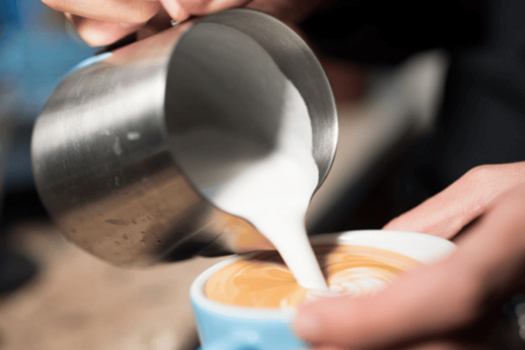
Along its longest axis, how long is the white cup rim at column 367, row 239? Reply in plain English.
About 9.9 cm, I think.

Report the depth value at the white cup rim at column 367, row 239. Reply in plain English.
Somewhere near 33.2 cm.

